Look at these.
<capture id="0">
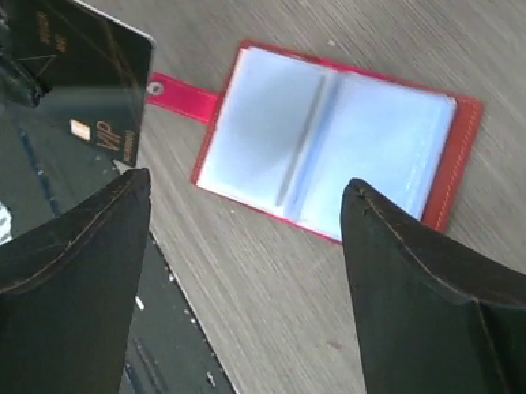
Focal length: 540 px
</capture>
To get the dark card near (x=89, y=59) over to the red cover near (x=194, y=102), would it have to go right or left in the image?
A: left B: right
B

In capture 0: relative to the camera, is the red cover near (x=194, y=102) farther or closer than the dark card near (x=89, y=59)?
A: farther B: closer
A

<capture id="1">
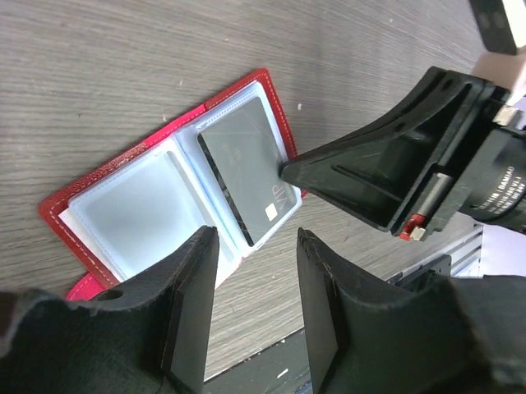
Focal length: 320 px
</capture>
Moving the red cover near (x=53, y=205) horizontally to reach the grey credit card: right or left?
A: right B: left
A

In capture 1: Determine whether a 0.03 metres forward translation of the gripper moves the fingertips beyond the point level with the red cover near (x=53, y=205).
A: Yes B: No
A

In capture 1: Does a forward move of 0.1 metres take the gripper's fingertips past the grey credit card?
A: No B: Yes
B

